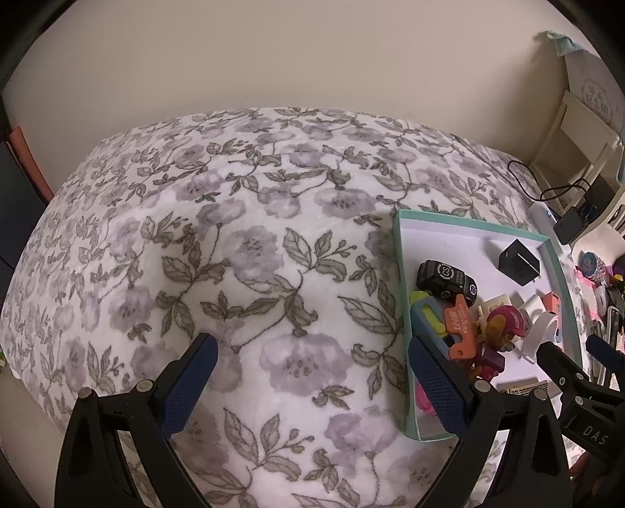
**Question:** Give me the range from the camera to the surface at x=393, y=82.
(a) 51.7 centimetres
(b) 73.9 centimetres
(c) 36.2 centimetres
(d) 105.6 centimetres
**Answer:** c

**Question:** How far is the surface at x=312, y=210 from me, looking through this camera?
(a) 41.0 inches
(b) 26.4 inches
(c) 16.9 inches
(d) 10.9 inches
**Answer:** d

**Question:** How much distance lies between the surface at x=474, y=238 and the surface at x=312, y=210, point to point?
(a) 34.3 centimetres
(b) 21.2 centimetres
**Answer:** b

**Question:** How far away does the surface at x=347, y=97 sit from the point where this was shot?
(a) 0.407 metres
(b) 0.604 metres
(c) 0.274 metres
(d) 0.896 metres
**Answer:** a

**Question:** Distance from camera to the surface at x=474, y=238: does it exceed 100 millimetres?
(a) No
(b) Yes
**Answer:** b

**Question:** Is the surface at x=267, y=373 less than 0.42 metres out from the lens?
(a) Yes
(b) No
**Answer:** a

